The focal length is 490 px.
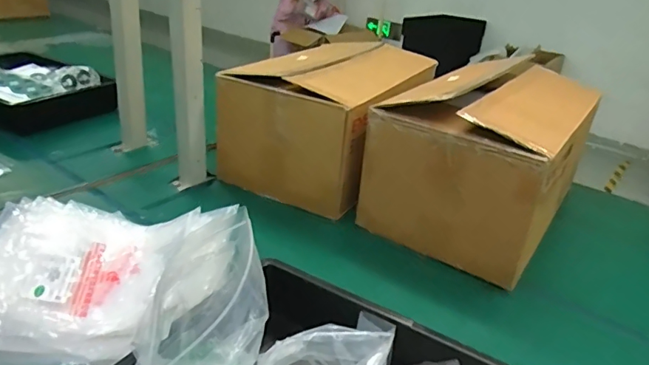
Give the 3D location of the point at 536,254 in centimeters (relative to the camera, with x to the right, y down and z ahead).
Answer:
(37.4, 12.7, 86.1)

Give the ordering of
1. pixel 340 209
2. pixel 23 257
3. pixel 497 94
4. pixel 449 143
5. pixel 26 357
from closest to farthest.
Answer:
pixel 26 357
pixel 23 257
pixel 449 143
pixel 497 94
pixel 340 209

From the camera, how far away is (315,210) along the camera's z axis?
95.3cm

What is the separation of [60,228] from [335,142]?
1.481 feet

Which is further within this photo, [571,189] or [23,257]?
[571,189]

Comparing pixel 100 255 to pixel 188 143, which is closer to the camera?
pixel 100 255

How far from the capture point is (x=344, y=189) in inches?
35.73

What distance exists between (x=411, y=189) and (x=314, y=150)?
0.199 metres

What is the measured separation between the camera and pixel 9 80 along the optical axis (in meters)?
1.327

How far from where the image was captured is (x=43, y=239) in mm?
670

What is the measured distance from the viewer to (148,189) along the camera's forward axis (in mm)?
966

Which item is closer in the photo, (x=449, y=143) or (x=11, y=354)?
(x=11, y=354)

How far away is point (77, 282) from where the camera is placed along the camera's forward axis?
0.644 meters

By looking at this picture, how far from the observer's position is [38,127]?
1.237 meters

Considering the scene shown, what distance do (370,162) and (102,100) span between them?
0.773 m

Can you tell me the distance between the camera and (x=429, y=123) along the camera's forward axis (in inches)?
29.73

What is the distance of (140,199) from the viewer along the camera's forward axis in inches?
36.57

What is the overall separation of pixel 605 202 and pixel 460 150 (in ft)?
1.758

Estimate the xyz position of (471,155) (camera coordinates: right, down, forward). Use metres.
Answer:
(0.217, -0.040, 0.722)

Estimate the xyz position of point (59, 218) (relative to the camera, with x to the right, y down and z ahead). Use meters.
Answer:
(-0.388, 0.052, 0.714)

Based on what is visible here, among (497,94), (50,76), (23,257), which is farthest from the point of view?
(50,76)

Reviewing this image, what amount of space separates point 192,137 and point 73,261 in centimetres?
38.9

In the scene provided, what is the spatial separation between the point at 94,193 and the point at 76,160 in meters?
0.238
